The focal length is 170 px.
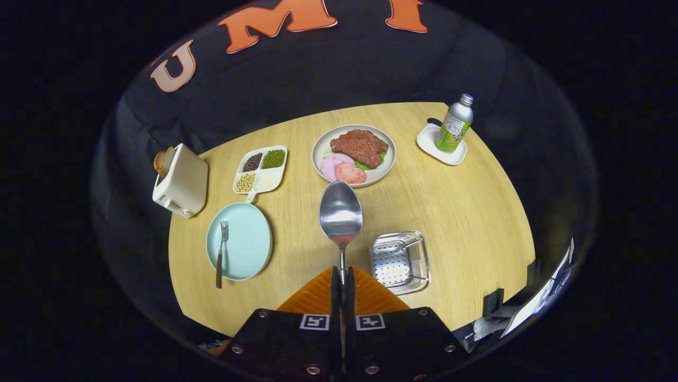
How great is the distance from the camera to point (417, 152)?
411 mm

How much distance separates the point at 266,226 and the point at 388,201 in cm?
27.1

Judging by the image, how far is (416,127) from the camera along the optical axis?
1.501 ft

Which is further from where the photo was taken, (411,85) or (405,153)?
(411,85)

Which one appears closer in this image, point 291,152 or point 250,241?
point 250,241

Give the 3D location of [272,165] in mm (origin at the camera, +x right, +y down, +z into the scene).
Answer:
(-189, -98, 429)

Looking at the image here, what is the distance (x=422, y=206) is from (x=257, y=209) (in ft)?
1.170

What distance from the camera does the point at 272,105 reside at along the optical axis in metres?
0.544

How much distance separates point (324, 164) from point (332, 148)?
58mm

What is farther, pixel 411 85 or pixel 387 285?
pixel 411 85

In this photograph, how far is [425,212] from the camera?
1.102 feet

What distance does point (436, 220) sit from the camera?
0.324m

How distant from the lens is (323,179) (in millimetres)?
403

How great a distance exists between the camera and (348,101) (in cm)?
57.2

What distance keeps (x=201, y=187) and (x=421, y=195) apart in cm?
62.6

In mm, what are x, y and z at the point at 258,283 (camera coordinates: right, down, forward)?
(-188, 216, 306)

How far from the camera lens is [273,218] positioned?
14.73 inches
